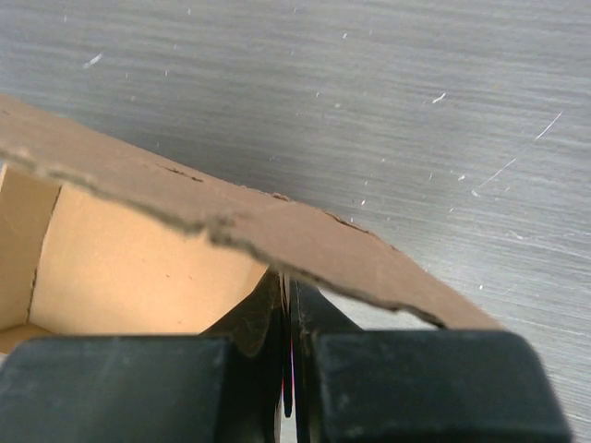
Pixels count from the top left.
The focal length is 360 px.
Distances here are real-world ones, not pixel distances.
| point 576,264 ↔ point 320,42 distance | 29.2 centimeters. |
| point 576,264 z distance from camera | 29.9 centimeters. |
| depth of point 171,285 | 36.0 centimeters. |
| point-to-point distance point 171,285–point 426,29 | 33.5 centimeters. |
